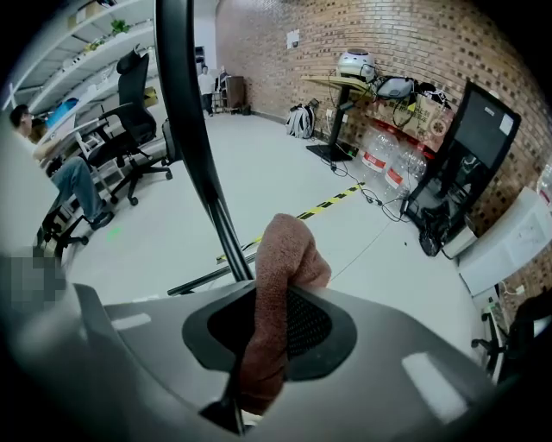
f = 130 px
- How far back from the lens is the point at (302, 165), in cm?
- 104.7 cm
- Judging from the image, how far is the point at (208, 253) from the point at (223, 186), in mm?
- 479 mm
